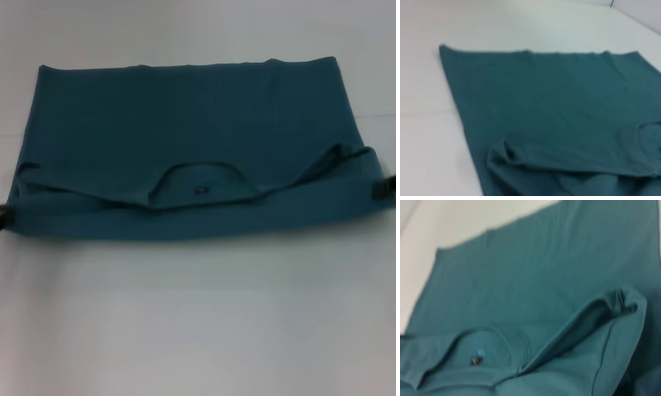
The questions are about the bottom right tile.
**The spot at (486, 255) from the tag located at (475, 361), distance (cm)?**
24.9

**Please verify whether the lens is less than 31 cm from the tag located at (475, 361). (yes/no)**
No

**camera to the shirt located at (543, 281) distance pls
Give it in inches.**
15.7

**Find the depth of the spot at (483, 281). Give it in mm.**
496

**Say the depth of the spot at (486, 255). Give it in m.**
0.545

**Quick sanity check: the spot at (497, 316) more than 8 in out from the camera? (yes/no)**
Yes

